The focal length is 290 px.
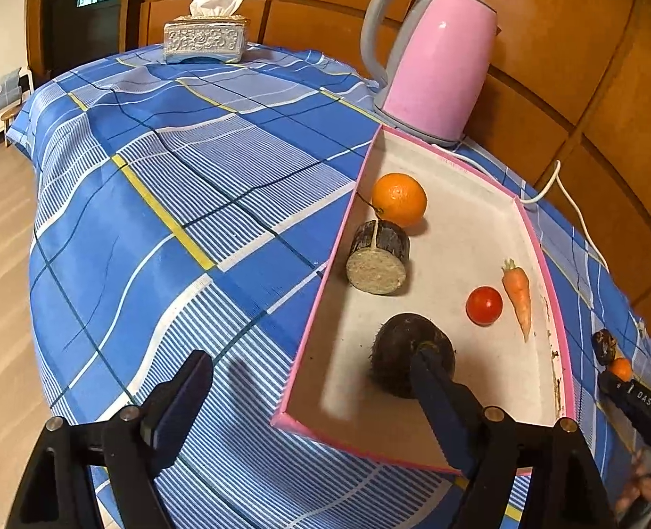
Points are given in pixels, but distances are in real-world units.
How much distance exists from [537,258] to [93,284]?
37.8cm

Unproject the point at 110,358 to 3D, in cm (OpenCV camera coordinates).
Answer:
(-14.5, 6.3, 14.9)

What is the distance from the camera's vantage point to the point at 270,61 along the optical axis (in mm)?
495

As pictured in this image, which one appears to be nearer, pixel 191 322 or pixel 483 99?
pixel 191 322

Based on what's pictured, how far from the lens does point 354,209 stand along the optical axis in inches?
7.26

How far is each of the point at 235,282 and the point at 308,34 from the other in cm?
69.8

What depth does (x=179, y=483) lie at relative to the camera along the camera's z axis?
0.12m

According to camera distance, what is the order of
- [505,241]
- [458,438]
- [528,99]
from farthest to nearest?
1. [528,99]
2. [505,241]
3. [458,438]

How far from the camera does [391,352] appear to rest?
12.8 centimetres

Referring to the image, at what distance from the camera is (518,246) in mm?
256

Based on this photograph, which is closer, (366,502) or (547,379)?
(366,502)

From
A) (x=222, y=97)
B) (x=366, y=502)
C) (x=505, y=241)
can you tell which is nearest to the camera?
(x=366, y=502)

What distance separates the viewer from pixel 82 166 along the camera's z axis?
190 millimetres

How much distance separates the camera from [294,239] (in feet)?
0.61

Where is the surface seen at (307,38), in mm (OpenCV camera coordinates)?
(-35, -560, 556)

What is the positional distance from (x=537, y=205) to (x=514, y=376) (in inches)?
14.83

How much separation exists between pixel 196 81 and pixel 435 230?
406 millimetres

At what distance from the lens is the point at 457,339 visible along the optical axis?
169mm

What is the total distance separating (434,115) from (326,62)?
0.36 metres

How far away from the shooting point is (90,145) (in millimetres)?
205

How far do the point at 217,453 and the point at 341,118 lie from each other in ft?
1.24

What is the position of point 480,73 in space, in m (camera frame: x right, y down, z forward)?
(0.218, -0.264, 0.294)

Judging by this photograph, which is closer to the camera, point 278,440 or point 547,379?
point 278,440
